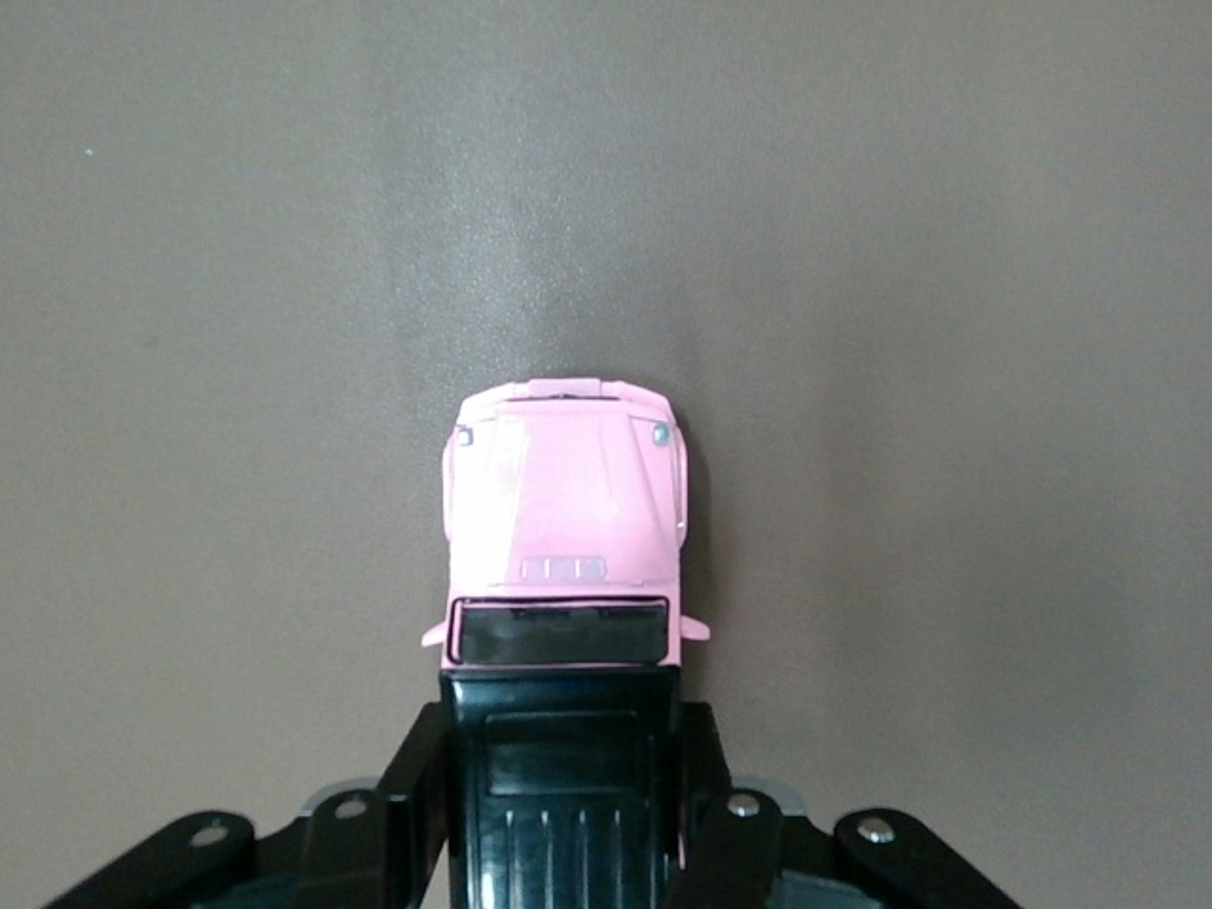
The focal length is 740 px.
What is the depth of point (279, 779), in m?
0.190
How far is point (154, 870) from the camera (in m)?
0.100
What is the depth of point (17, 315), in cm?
18.3
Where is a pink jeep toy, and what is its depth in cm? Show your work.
Position in the image: (561, 468)
Edge pixels: (563, 379), (566, 663)
Size in pixels = √((566 - 563)² + (663 - 379)²) = 284 px
Real size ≈ 6.0 cm
Depth = focal length × real size / size in pixels = 740 × 6.0 / 284 = 15.6 cm
